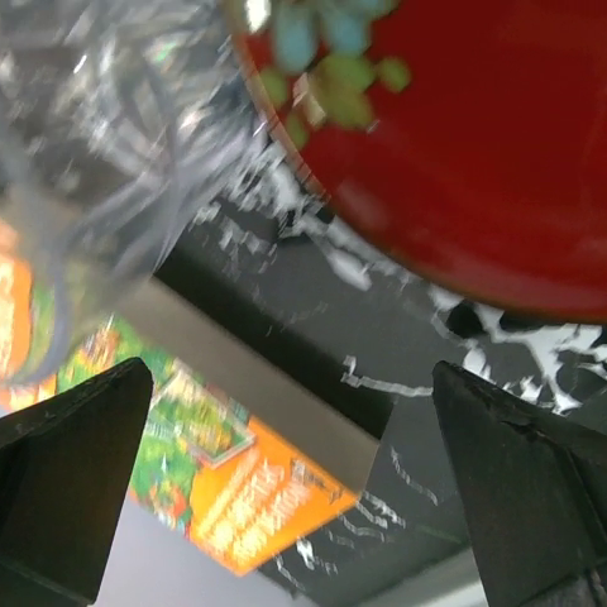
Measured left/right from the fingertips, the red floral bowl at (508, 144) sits 5.0 centimeters to the right.
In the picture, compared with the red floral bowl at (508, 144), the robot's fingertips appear lower.
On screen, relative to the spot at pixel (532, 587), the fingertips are higher.
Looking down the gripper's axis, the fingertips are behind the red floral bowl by 2.1 centimeters.
